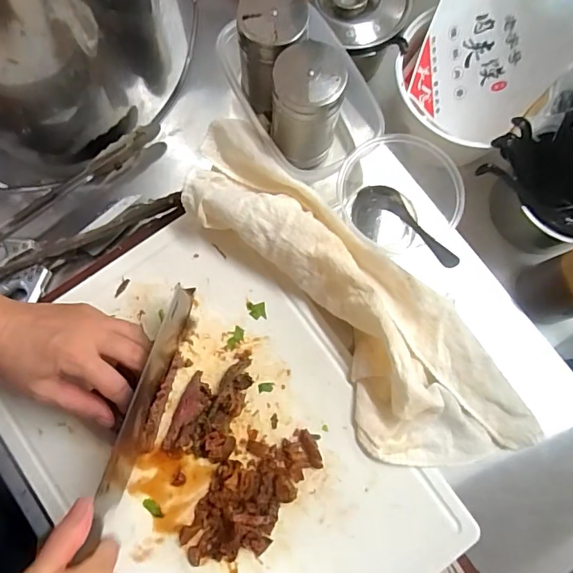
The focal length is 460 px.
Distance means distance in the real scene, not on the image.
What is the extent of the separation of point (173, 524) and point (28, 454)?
0.15m

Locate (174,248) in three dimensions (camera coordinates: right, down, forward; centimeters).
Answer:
(-10.9, -3.6, 44.5)

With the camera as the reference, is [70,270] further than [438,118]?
No

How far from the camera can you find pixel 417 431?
16.55 inches

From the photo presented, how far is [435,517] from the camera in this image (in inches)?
16.16

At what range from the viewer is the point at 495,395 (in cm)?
44.1

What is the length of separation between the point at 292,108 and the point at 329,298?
0.550ft

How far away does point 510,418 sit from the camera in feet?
1.44

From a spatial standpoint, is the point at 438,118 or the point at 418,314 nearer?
the point at 418,314

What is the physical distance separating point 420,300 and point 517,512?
24.1 cm

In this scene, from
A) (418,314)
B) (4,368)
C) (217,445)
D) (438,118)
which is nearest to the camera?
(4,368)

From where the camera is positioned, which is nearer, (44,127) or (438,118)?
(44,127)

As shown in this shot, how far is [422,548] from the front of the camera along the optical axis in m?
0.40

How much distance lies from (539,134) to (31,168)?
519 mm

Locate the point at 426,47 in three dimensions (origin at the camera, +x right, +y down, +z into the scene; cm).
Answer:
(14.7, -25.1, 49.8)

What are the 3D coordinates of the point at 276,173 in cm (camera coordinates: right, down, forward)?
(-1.0, -10.6, 43.6)

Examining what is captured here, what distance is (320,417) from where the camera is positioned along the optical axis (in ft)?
1.39

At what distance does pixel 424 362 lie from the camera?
1.440 feet

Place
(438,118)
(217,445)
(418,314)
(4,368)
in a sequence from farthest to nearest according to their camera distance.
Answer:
1. (438,118)
2. (418,314)
3. (217,445)
4. (4,368)

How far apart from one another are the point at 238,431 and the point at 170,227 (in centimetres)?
20.5

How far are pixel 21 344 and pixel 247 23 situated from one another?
32.3cm

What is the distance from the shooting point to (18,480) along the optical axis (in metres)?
0.41

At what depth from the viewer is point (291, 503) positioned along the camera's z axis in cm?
40.6
